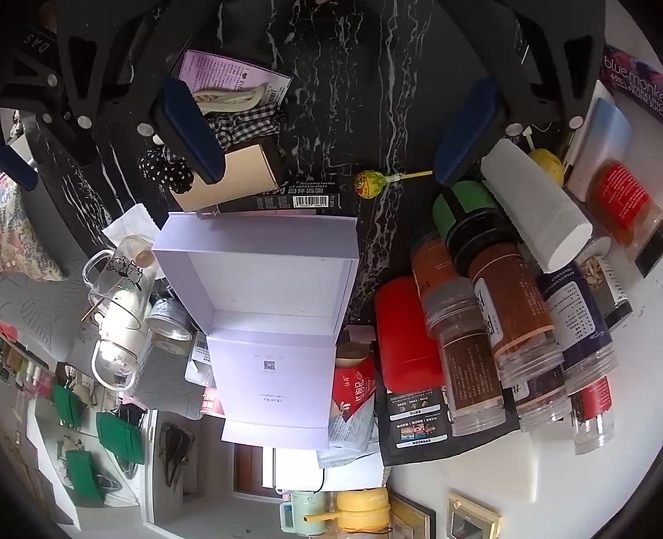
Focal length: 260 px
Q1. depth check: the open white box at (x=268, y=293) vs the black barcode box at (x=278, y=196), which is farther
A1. Depth comparison of the open white box at (x=268, y=293) and the black barcode box at (x=278, y=196): the farther is the open white box.

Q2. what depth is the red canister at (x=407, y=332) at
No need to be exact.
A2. The depth of the red canister at (x=407, y=332) is 30 centimeters.

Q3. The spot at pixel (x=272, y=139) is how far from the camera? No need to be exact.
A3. Relative to the camera, the spot at pixel (x=272, y=139) sits at a depth of 20 centimeters.

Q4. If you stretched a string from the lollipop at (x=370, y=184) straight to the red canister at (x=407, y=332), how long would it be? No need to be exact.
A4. Taking depth into account, the lollipop at (x=370, y=184) and the red canister at (x=407, y=332) are 19 centimeters apart.

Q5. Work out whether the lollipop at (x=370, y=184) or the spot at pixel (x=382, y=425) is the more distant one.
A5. Checking the lollipop at (x=370, y=184) against the spot at pixel (x=382, y=425), the farther from the camera turns out to be the spot at pixel (x=382, y=425).

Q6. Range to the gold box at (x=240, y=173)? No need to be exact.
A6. In camera coordinates, the gold box at (x=240, y=173) has a depth of 19 centimeters.

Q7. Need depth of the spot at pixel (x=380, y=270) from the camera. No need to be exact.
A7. From where the picture was taken, the spot at pixel (x=380, y=270) is about 35 centimeters away.

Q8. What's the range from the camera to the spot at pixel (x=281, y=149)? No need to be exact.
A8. The camera sees the spot at pixel (x=281, y=149) at a depth of 21 centimeters.

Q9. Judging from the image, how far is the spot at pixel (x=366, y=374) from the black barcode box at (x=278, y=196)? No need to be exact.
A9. In the real scene, the spot at pixel (x=366, y=374) and the black barcode box at (x=278, y=196) are separated by 36 centimeters, point to point.

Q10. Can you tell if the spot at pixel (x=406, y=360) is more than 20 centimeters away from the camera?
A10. yes

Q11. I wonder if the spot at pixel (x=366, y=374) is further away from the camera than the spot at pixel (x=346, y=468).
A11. no

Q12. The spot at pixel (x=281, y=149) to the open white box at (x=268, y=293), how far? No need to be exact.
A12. Straight-line distance, the spot at pixel (x=281, y=149) to the open white box at (x=268, y=293): 23 centimeters.

